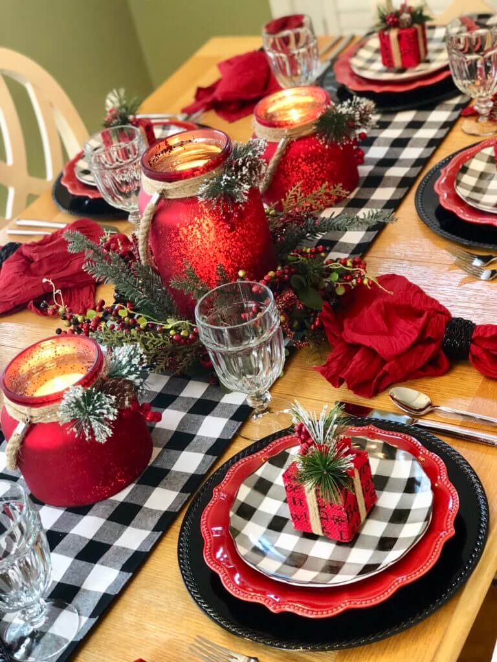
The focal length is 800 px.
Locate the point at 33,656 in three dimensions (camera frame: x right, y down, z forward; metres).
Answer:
(-0.19, 0.29, 0.70)

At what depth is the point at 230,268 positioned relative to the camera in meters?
0.96

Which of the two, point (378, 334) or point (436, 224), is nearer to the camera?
point (378, 334)

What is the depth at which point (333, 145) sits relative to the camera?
118 cm

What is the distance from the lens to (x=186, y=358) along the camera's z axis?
97cm

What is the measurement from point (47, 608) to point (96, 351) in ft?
0.88

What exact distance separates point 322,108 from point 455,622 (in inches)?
30.9

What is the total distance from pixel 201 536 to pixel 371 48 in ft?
3.87

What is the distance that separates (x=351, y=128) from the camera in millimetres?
1166

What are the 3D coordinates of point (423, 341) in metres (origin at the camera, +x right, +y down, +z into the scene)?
(0.20, 0.01, 0.90)

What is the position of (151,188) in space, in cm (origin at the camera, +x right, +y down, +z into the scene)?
(-11, -17, 94)

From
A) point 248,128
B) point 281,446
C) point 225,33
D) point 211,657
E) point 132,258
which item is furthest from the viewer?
point 225,33

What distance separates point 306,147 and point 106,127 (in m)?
0.40

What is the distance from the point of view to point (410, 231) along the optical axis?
114 cm

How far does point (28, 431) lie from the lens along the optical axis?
0.82 metres

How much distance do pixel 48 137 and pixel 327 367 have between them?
117 centimetres

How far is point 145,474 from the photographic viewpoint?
2.84 feet

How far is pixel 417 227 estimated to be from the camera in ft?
3.77

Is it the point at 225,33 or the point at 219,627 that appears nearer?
the point at 219,627

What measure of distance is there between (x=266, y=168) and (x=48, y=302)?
16.8 inches

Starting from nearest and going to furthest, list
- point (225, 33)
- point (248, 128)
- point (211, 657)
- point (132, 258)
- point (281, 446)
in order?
point (211, 657) → point (281, 446) → point (132, 258) → point (248, 128) → point (225, 33)

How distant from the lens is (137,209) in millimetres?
1265

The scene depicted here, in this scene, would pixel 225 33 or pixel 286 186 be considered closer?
pixel 286 186
